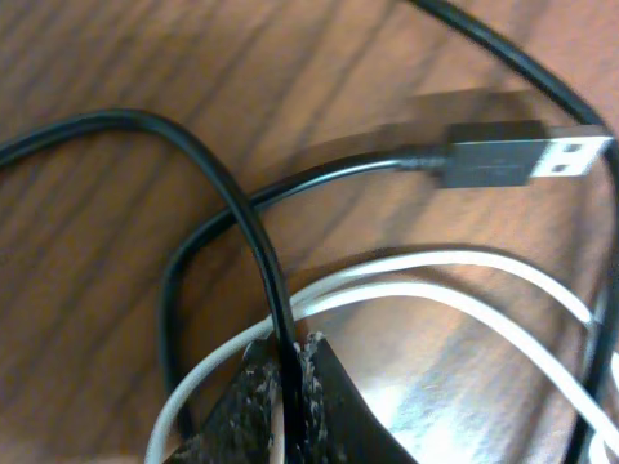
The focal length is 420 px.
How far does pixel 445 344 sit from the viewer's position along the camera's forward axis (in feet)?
0.340

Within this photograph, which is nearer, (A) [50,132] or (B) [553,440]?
(A) [50,132]

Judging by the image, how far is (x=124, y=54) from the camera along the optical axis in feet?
0.296

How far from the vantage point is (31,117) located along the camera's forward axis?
0.087 metres

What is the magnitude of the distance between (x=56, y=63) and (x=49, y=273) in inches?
1.83

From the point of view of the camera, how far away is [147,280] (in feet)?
0.299

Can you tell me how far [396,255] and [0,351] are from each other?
0.092 metres

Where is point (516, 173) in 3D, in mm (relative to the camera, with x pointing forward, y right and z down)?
(104, 50, -14)

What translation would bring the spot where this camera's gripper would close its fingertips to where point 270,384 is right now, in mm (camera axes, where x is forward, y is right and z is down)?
(-17, 0, -6)

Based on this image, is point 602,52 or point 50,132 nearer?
point 50,132

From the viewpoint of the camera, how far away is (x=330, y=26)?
0.098 meters

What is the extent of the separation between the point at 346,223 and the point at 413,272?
2.0cm

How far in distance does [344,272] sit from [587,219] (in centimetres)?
6.4

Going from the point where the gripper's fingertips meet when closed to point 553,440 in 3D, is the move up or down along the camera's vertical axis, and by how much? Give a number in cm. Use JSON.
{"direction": "down", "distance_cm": 1.8}

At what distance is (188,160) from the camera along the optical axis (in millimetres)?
93

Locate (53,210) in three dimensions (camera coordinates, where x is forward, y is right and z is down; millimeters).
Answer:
(87, -56, -5)

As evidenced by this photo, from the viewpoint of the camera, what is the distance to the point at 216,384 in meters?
0.094

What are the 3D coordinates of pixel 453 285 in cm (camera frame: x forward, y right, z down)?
(10.4, 3.5, 1.3)

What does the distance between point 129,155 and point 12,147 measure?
0.025 metres

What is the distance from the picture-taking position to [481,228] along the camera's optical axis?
0.345 ft

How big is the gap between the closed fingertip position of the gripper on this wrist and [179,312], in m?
0.027

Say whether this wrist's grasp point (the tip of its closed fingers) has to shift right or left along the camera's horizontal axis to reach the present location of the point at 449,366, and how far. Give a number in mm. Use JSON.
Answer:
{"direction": "right", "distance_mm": 41}

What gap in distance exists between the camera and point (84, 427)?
0.089 metres

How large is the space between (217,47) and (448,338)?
8.8 cm
